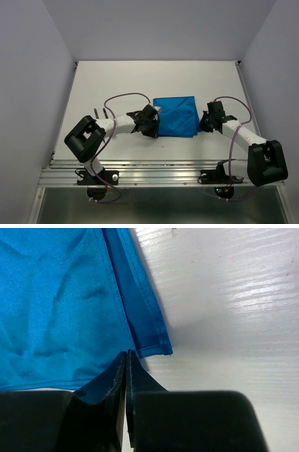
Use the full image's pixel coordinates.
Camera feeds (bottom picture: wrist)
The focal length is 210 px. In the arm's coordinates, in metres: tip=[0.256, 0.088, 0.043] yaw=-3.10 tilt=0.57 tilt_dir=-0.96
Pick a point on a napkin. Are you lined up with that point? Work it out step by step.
Napkin: at (40, 296)
Spot straight below the gripper: (135, 345)
Offset right in the picture ≈ -0.087 m
Offset up in the picture ≈ 0.035 m
Picture right, in the arm's axes = (cos(yaw), sin(yaw)) = (cos(-3.10), sin(-3.10)) = (-0.999, -0.042)
Picture up, in the arm's axes = (-sin(yaw), cos(yaw)) = (0.042, -0.999)
Move = offset right · picture right + offset up · picture up = -0.087 · (-0.999, -0.042) + 0.035 · (0.042, -0.999) = (0.088, -0.031) m
Goal = tip + move = (0.256, 0.088) + (0.088, -0.031) = (0.344, 0.057) m
Length of the move = √(0.088² + (-0.031)²) = 0.093 m
Lined up (within 0.02 m)? 0.093 ≥ 0.02, so no
